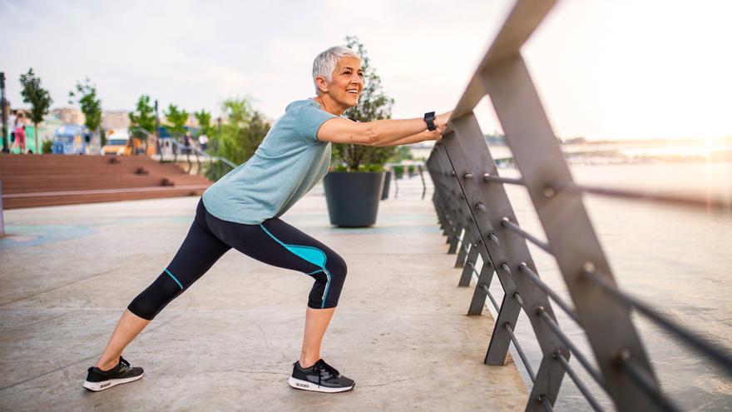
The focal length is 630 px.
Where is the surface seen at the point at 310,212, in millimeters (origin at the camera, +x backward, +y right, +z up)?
(-12750, -1127, -136)

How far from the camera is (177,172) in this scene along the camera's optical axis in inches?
1004

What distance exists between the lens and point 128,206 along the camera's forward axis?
52.6ft

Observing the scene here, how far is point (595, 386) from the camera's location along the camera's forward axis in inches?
117

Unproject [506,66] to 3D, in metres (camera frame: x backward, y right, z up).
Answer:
(-1.53, 0.34, 0.34)

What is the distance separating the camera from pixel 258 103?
41.7 metres

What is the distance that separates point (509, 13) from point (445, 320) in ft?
9.03

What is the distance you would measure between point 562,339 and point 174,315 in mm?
2818

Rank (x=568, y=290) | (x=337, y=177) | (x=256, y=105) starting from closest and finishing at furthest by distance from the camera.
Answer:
1. (x=568, y=290)
2. (x=337, y=177)
3. (x=256, y=105)

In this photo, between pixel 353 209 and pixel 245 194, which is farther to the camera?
pixel 353 209

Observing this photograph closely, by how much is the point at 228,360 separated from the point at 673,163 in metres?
2.27

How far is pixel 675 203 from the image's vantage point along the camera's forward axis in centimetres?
92

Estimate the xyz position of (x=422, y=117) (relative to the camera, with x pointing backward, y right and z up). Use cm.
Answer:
(-246, 22, 35)

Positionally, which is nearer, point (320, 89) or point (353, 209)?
point (320, 89)

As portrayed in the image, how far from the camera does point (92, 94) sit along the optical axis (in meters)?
39.8

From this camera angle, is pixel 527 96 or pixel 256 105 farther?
pixel 256 105

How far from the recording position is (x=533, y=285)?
227 centimetres

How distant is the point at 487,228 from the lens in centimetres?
291

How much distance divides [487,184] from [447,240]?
193 inches

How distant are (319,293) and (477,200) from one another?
34.6 inches

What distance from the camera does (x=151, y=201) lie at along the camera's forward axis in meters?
18.5

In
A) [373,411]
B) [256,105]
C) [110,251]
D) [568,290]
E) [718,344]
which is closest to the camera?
[568,290]

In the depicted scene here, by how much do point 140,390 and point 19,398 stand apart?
47cm
